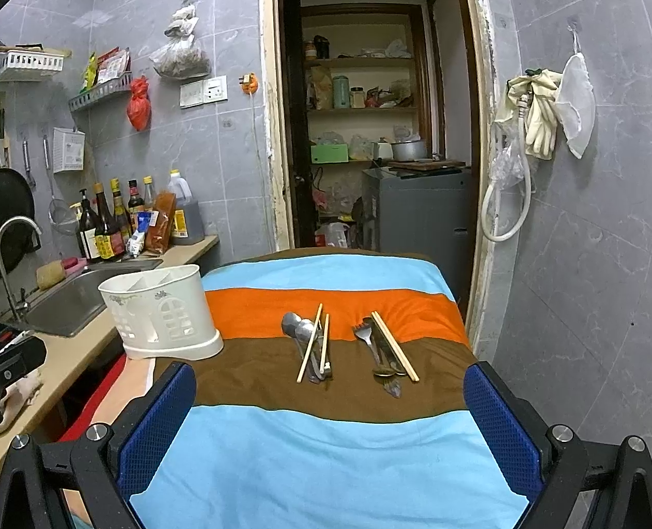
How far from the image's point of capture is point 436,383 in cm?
35.4

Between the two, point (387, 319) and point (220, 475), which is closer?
point (220, 475)

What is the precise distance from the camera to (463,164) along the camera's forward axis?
1.397 metres

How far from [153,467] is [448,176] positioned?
1.454 metres

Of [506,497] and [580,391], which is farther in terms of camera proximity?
[580,391]

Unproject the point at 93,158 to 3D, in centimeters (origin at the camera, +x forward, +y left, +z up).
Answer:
(94.2, 90.4, 42.0)

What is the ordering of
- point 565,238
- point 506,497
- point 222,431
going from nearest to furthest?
point 506,497 → point 222,431 → point 565,238

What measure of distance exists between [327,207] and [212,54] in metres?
1.387

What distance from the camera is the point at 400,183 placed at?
1.313m

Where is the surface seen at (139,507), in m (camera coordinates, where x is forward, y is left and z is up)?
(0.190, 0.174, -0.224)

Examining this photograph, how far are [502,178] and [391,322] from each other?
0.613 meters

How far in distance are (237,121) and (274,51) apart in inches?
10.42

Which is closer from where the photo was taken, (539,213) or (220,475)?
(220,475)

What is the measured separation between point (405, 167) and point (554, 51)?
978 millimetres

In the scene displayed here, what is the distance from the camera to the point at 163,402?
0.265ft

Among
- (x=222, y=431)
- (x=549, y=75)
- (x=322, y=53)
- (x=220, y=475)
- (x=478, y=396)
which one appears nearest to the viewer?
(x=478, y=396)

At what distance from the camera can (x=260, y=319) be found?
1.714 feet

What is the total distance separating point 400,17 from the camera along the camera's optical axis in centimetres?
172.5

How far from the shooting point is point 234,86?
0.876 metres

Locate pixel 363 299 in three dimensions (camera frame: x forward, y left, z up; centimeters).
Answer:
(57.0, -6.9, -6.3)

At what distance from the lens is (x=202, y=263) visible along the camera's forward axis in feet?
3.624

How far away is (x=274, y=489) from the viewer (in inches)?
8.95

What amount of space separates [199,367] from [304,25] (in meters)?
2.396
